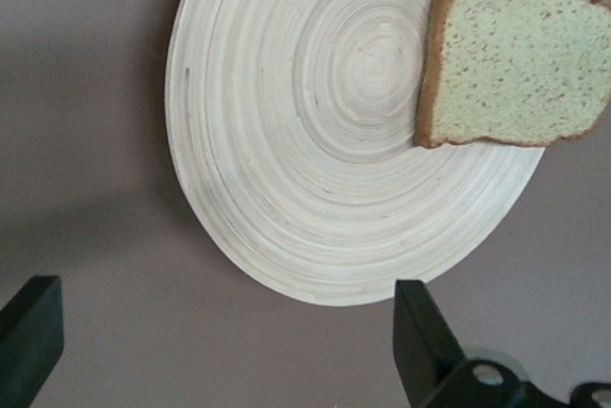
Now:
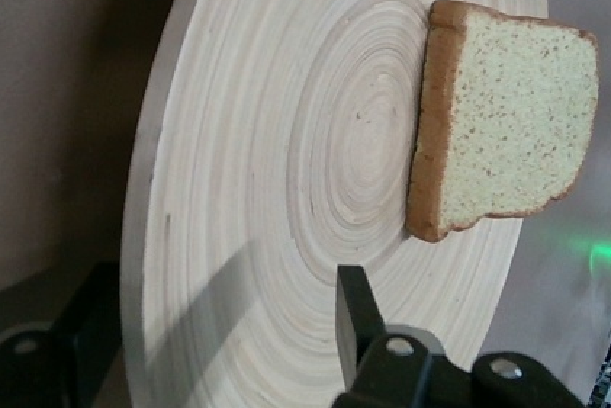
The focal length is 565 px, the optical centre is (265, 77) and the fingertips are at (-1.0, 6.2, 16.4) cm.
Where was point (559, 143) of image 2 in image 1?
[568, 91]
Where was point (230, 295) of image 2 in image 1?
[243, 138]
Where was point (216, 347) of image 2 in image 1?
[234, 170]
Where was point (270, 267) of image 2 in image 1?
[279, 131]
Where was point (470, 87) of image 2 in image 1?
[462, 37]
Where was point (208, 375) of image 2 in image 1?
[230, 187]
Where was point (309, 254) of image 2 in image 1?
[314, 131]
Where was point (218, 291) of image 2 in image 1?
[233, 133]
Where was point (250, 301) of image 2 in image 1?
[260, 146]
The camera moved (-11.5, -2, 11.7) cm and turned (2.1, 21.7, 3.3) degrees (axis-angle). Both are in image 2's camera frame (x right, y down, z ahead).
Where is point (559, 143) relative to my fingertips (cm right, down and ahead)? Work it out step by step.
Match in image 1: (568, 91)
Lens distortion: small
Corrected for the turn = (568, 91) rotated by (-2.1, -21.7, -3.3) degrees = (330, 99)
Parallax in x = 330 - 559 = -229 px
Pixels from centre = 330 - 265 = 65 px
Depth = (focal length × move right - pixels from centre × move ahead) / parallax = (565 × (-11.5) - 65 × 11.7) / (-229) = (-6497.5 - 760.5) / (-229) = -7258 / (-229) = 31.7 cm
Right of the camera = (x - centre x) × depth / focal length = (559 - 265) × 31.7 / 565 = 16.5 cm
Down from the camera = (y - centre y) × depth / focal length = (143 - 77) × 31.7 / 565 = 3.7 cm
Offset = (right, down, depth) - fingertips = (16.5, 3.7, 31.7) - (-1.0, 6.2, 16.4) = (17.5, -2.5, 15.3) cm
Would closing now pinch that exact spot? no
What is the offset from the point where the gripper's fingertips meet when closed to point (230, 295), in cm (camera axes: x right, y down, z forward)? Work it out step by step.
Match in image 1: (243, 138)
Lens distortion: small
Corrected for the turn = (243, 138) rotated by (-2.1, -21.7, -3.3) degrees = (18, 174)
Parallax in x = 18 - 230 = -212 px
Pixels from centre = 18 - 265 = -247 px
Depth = (focal length × move right - pixels from centre × move ahead) / parallax = (565 × (-11.5) - (-247) × 11.7) / (-212) = (-6497.5 - (-2889.9)) / (-212) = -3607.6 / (-212) = 17.0 cm
Right of the camera = (x - centre x) × depth / focal length = (230 - 265) × 17.0 / 565 = -1.1 cm
Down from the camera = (y - centre y) × depth / focal length = (295 - 77) × 17.0 / 565 = 6.6 cm
Offset = (right, down, depth) - fingertips = (-1.1, 6.6, 17.0) - (-1.0, 6.2, 16.4) = (-0.1, 0.4, 0.6) cm
Would closing now pinch that exact spot? maybe
